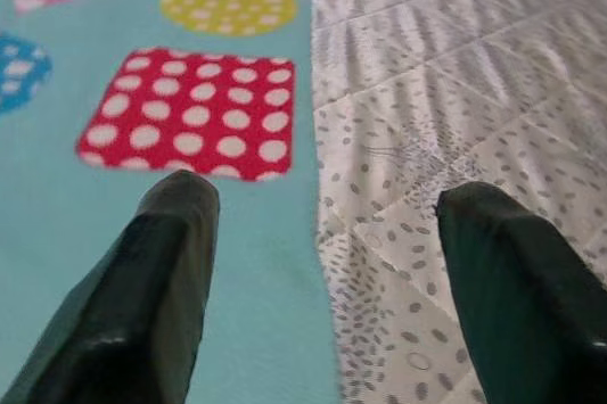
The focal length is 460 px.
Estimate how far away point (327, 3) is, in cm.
49.1
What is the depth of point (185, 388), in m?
0.074
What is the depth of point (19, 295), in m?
0.210
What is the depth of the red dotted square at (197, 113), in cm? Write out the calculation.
Physical size ≈ 13.4 cm
Edges: (99, 105), (291, 122)
Size in pixels = sqrt((291 - 99)^2 + (122 - 105)^2) = 193 px
Depth = focal length * physical size / size in pixels = 460 * 13.4 / 193 = 31.9 cm
